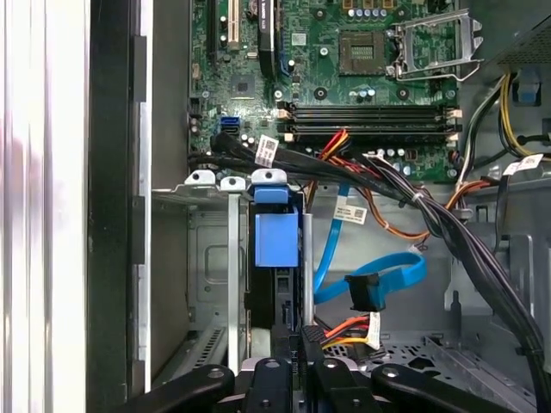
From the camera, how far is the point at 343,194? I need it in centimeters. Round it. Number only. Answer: 26
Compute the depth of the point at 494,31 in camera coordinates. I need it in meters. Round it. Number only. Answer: 0.27
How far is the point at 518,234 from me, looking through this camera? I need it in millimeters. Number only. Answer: 230
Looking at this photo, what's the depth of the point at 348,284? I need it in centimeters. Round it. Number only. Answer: 21
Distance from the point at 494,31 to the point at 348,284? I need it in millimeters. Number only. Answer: 234
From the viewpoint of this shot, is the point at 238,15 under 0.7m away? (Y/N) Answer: Y.
